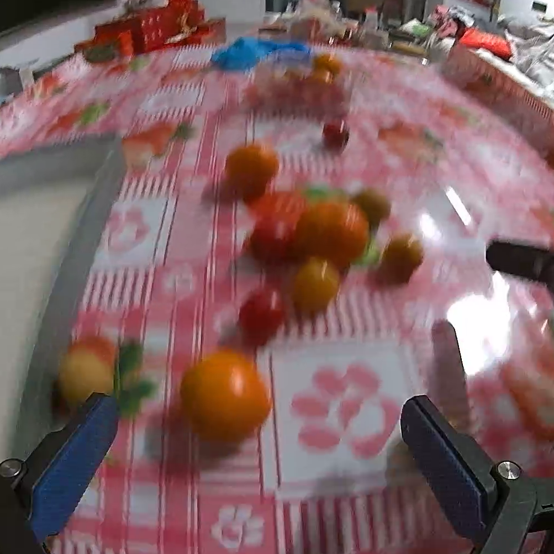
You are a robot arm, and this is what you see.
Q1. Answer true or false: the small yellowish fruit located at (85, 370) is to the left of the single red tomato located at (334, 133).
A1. true

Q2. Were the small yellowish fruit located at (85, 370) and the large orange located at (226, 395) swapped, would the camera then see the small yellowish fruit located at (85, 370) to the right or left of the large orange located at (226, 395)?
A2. right

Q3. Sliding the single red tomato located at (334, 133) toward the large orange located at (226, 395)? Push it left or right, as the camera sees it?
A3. left

